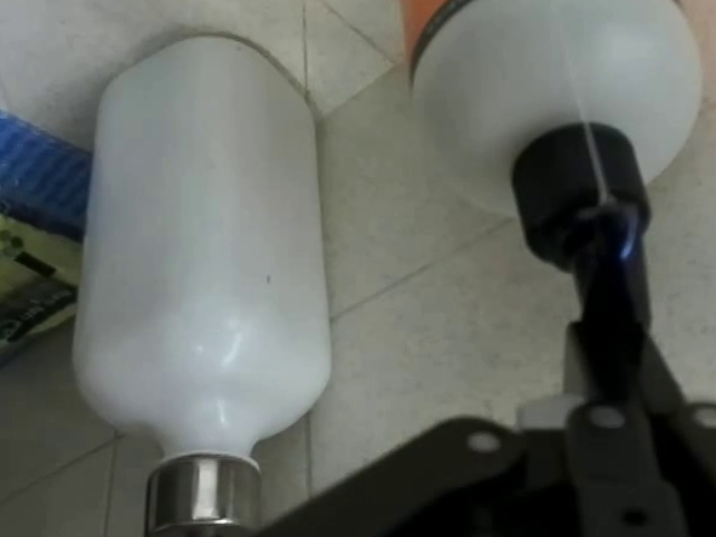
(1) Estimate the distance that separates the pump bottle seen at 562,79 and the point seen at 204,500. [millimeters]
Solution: roughly 143 millimetres
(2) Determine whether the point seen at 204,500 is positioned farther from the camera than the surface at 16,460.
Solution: nope
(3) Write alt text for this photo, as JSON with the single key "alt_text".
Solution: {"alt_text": "Two whitish bottles on a pale tiled floor, seen from above, with a dark gripper in the lower right corner"}
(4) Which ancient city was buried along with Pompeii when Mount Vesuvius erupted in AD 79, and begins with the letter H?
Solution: Herculaneum was buried along with Pompeii in that eruption.
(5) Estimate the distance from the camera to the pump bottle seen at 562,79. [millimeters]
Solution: roughly 184 millimetres
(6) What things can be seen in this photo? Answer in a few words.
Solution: Two whitish bottles, blue and green packaging, tiled floor, dark gripper
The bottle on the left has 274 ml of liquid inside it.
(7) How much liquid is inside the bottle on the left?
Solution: The bottle on the left has 274 ml of liquid inside it.
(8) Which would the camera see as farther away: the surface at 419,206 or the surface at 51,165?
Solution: the surface at 51,165
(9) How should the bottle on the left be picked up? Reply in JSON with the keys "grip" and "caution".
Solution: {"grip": "Hold it around the middle of its body", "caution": "Its surface is smooth and may slip, so grip firmly without crushing it"}
